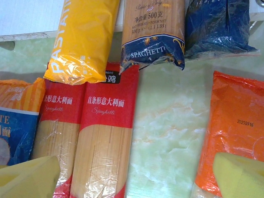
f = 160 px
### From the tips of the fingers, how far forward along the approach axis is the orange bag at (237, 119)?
3.7 inches

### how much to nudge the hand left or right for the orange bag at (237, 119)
4.8 inches right

